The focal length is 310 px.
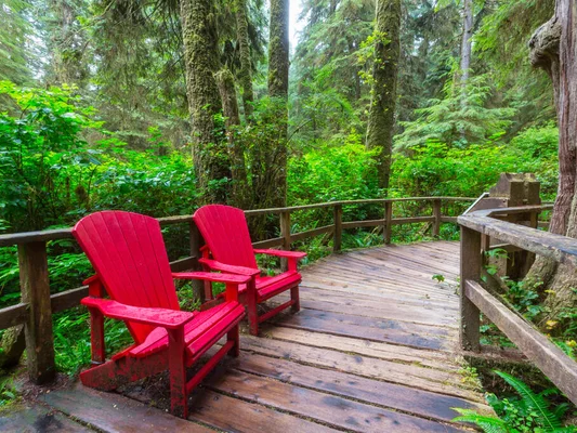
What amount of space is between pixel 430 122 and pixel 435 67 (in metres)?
5.56

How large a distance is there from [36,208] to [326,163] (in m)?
5.05

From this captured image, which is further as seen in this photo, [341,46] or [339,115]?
[341,46]

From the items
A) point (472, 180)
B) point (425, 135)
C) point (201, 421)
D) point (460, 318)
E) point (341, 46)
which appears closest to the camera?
point (201, 421)

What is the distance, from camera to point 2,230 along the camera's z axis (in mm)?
2753

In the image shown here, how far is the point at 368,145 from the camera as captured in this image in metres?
6.84

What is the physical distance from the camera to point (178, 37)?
5872 mm

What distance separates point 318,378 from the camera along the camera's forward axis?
68.4 inches

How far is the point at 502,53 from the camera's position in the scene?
4998 mm

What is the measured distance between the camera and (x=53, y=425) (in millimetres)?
1330

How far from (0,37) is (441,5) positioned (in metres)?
10.5

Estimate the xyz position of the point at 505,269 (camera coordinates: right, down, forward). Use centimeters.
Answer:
(229, 56, 338)

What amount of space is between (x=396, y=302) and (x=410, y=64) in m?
13.3

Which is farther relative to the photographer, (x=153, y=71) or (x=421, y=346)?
(x=153, y=71)

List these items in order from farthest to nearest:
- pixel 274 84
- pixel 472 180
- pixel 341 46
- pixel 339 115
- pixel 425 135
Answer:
pixel 341 46 → pixel 425 135 → pixel 472 180 → pixel 274 84 → pixel 339 115

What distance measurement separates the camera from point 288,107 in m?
4.21

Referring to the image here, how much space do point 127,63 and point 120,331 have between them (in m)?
5.32

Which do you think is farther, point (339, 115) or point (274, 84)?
point (274, 84)

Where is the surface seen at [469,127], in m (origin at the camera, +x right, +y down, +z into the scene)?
(5.15, -2.55, 9.08)

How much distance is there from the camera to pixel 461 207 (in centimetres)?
778

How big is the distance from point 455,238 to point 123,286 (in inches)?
276

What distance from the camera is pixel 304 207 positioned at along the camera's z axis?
409 centimetres

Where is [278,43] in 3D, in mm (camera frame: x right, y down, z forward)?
(-199, -3436, 6211)
